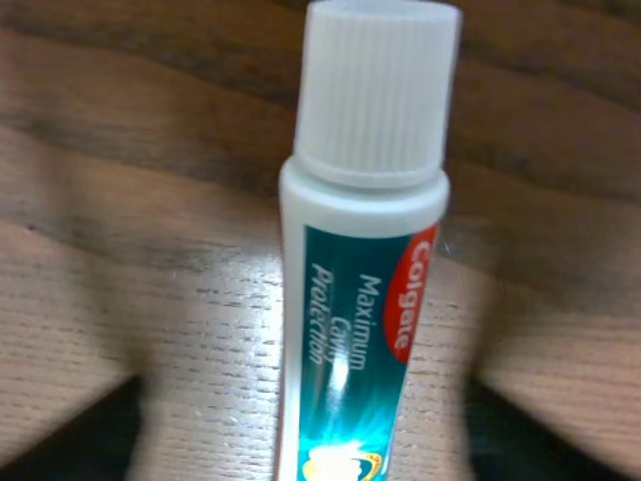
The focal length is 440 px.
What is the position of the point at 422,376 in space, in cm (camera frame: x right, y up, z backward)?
(2.2, -2.9, -9.5)

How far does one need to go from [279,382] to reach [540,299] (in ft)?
0.182

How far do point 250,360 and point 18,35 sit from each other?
7.0 cm

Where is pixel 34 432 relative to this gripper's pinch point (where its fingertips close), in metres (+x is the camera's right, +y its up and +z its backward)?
(-0.063, -0.013, -0.006)

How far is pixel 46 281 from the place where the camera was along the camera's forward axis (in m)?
0.079

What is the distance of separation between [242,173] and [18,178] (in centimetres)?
3.8

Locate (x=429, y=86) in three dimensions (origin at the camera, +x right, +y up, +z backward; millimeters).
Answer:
(12, 17, -50)

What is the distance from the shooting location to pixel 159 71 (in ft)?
0.202

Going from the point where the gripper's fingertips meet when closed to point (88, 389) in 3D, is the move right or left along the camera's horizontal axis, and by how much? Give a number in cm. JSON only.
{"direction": "left", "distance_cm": 4.5}

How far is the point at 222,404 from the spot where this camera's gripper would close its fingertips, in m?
0.016

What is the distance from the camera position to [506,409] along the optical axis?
0.080 meters

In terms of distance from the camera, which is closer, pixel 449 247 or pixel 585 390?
pixel 449 247

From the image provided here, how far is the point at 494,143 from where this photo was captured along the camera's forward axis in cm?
6.9

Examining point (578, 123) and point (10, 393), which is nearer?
point (578, 123)

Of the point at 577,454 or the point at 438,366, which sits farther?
the point at 438,366

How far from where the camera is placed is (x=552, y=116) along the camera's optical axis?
0.222 ft

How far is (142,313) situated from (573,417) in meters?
0.100

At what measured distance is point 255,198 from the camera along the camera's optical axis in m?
0.072

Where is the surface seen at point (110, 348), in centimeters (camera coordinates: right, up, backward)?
(-4.4, -2.3, -8.8)

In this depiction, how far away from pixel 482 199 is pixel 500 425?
41 mm

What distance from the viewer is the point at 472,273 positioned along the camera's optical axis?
0.269 ft

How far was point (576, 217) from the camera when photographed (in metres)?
0.077

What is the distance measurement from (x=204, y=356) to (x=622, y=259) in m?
0.082

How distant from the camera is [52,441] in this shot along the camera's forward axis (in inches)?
2.56
